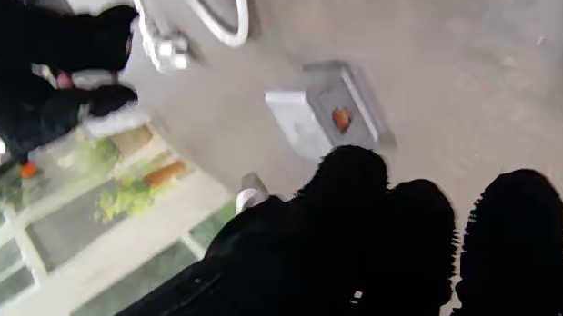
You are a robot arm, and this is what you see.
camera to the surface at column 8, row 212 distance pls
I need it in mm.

~846 millimeters

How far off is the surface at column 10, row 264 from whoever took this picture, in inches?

~30.2 inches

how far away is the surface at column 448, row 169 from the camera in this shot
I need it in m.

~0.224 meters

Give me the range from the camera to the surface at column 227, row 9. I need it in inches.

~13.3 inches

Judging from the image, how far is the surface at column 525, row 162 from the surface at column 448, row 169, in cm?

~4.8 centimeters

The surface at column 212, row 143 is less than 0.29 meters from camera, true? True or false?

false

